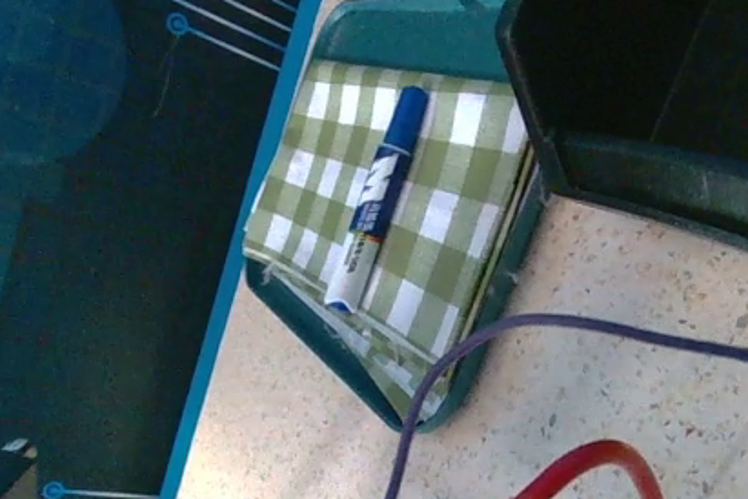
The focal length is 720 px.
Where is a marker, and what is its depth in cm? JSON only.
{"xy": [375, 204], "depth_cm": 39.2}
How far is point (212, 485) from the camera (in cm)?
56.4
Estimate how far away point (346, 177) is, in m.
0.459
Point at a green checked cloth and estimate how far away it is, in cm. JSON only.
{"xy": [424, 290], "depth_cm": 36.0}
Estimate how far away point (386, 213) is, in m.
0.397
